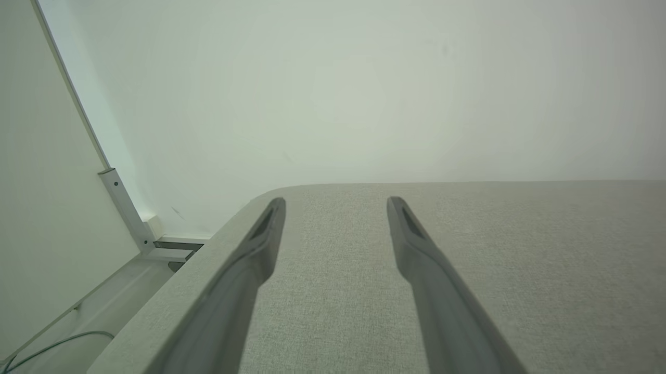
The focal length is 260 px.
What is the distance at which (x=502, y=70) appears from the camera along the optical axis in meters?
0.530

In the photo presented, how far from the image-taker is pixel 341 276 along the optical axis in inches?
11.44

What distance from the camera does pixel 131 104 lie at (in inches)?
29.76

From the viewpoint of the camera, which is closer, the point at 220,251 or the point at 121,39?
the point at 220,251

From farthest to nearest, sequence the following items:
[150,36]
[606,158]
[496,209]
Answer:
[150,36]
[606,158]
[496,209]

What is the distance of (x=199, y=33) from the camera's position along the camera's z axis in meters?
0.632

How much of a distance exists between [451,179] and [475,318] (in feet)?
2.164

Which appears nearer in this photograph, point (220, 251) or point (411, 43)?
point (220, 251)

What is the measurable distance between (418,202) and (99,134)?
39.02 inches

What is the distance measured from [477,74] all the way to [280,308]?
23.85 inches

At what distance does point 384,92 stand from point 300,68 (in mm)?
213

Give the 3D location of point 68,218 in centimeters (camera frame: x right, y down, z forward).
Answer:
(-74.6, 6.0, 68.0)

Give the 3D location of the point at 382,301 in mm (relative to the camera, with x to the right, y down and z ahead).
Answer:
(50, 105, 256)

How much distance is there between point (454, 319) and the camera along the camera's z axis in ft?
0.205

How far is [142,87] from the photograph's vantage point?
0.724m

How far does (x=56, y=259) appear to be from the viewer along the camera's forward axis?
64.4 cm

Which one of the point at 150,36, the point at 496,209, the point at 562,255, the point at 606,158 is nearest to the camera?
the point at 562,255

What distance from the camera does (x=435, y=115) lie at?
1.956 feet

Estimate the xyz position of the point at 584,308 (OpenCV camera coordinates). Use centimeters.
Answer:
(22.8, 10.1, 21.6)

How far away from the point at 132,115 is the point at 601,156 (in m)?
1.284

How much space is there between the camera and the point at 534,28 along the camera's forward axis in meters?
0.487

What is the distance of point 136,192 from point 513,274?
1120mm

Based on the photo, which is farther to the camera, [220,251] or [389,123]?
[389,123]
